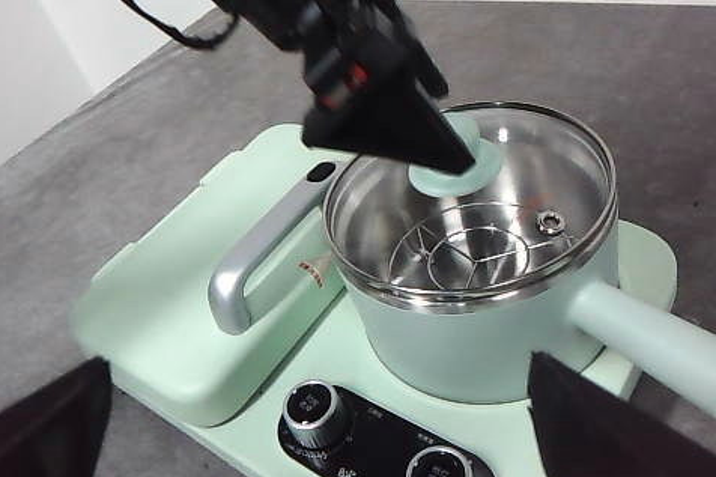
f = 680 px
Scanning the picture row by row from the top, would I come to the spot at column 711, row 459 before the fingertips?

No.

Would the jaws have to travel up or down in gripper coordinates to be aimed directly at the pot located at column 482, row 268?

Down.

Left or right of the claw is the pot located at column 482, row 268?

Right.

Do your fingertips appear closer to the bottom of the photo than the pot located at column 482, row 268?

Yes.

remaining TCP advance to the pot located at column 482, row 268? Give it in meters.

About 0.211 m.

